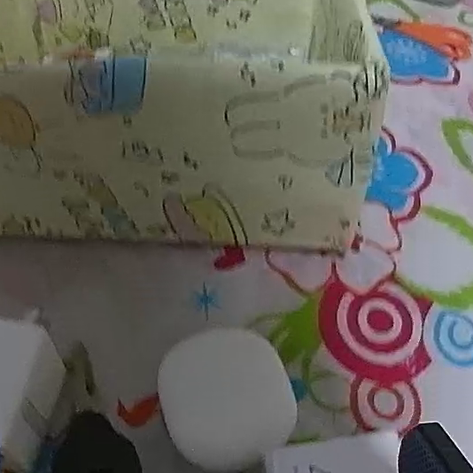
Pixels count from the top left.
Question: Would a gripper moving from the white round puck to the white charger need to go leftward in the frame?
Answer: Yes

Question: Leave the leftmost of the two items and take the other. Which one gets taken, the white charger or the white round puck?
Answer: The white round puck

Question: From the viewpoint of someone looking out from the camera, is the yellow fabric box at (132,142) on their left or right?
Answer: Left

